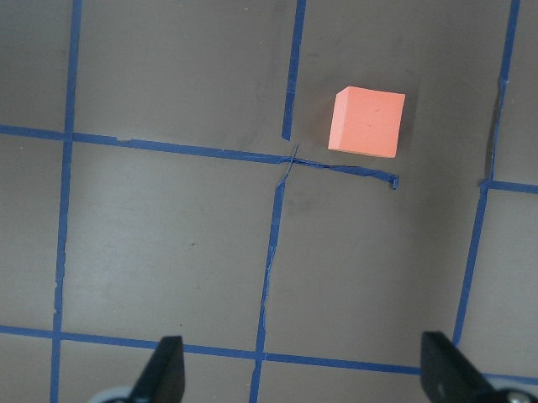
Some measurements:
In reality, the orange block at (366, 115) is 69 millimetres wide.
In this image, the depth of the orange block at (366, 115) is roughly 386 millimetres.
